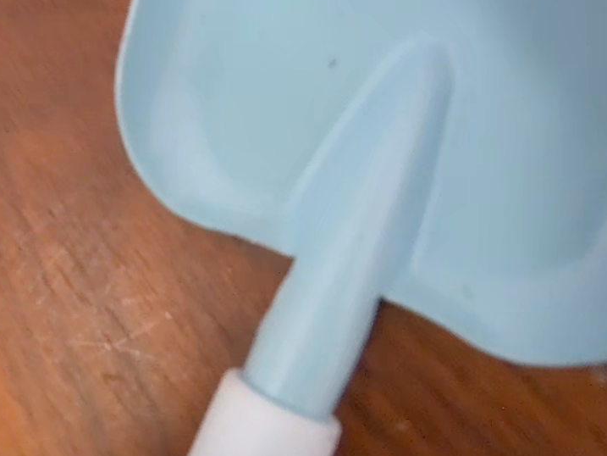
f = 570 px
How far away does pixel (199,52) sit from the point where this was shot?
approximately 83 mm
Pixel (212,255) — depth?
approximately 87 mm
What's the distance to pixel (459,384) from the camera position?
approximately 87 mm
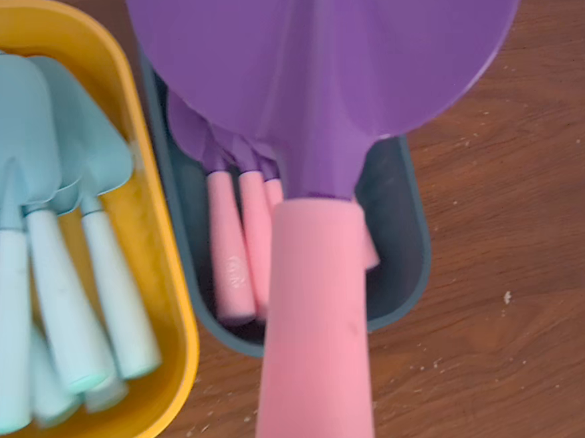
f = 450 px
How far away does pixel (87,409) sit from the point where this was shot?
approximately 264 mm
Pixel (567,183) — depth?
approximately 435 mm
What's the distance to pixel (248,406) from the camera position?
approximately 311 mm
